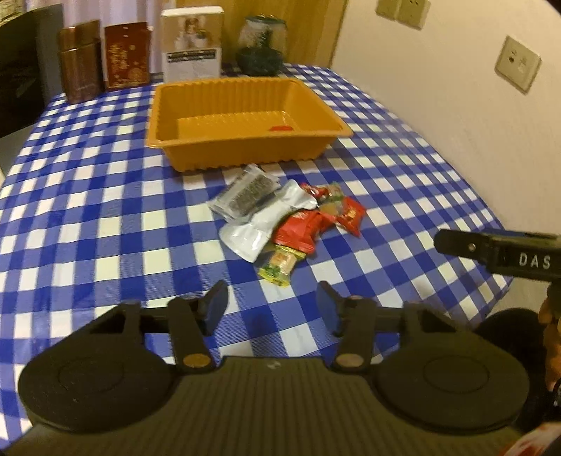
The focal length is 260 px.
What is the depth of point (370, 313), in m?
0.084
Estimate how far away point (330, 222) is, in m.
0.292
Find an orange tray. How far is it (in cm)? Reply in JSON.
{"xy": [207, 122], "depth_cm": 42.8}
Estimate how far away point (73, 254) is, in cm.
22.3
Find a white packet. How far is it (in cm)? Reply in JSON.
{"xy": [246, 239], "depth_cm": 26.6}
